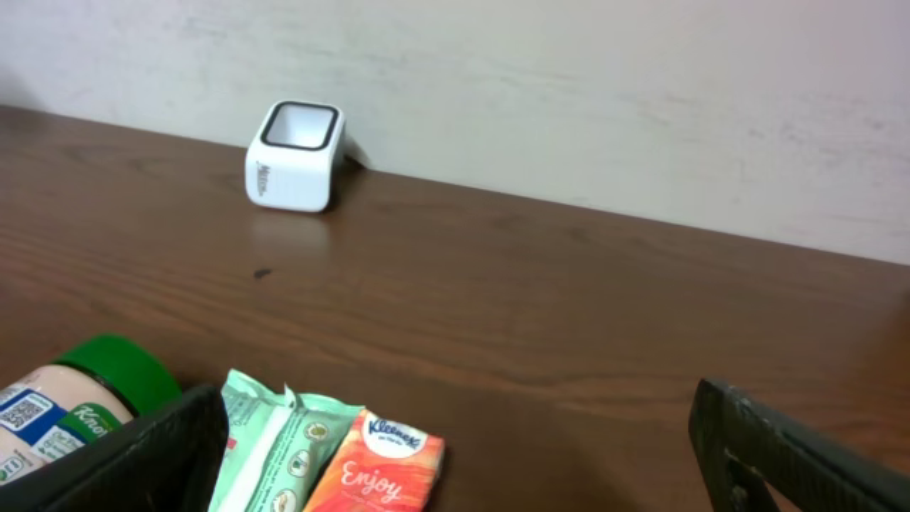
lateral and vertical gripper move to the green-and-white package at pixel [289, 427] - left by 3.3 in / down by 4.2 in
measured depth of the green-lidded plastic jar at pixel [105, 383] - 8.3 in
forward distance from the jaw tips along the approach axis to the green-and-white package at pixel [289, 427] - 4.1 in
sideways move to the green-lidded plastic jar at pixel [105, 383] - left by 6.3 in
